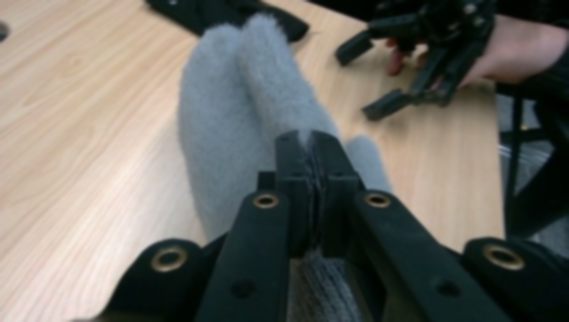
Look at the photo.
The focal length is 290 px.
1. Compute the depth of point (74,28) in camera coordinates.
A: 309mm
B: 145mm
A
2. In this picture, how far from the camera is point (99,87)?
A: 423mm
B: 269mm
B
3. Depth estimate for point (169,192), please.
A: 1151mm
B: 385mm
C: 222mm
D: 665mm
C
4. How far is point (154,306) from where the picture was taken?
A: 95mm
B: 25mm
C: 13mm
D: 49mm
D
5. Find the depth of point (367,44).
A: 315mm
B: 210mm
A
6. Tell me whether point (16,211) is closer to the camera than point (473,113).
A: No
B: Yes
B
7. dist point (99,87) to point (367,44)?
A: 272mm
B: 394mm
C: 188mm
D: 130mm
A
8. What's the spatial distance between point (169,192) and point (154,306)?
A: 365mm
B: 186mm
B
